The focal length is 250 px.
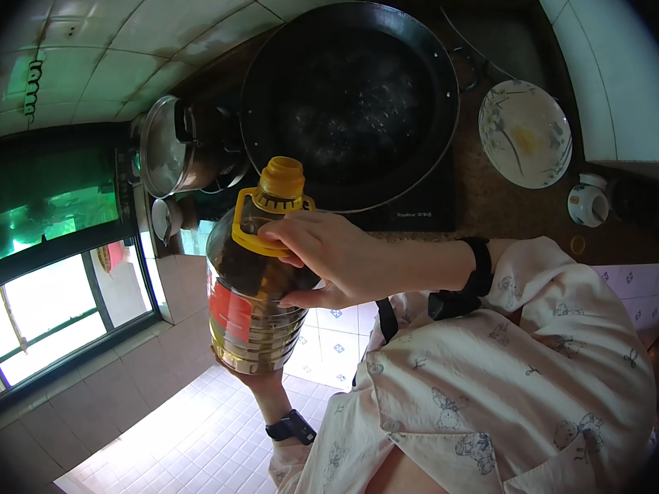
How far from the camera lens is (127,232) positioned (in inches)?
30.29

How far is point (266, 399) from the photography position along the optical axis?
386 mm

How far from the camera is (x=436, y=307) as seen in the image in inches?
11.13

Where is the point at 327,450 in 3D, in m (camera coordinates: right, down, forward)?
(-0.002, 0.236, 0.222)

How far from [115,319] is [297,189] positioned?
2.122 meters

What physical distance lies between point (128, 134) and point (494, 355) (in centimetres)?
117.6

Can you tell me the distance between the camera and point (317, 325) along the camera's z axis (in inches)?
65.37

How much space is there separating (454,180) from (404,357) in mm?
346

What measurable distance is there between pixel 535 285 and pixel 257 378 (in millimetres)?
434

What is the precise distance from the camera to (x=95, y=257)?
127.9 cm

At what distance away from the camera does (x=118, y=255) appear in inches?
52.32

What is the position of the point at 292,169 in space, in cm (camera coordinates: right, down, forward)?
(-3.8, -8.1, 25.2)

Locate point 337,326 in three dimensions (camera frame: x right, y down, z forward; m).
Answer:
(0.054, 0.526, 1.615)

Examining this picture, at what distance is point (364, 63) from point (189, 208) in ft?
2.426

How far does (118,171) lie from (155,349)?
0.720 m

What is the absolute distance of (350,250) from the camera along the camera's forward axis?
0.706 feet

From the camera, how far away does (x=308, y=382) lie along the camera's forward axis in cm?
178.1

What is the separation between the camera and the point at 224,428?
4.388 feet
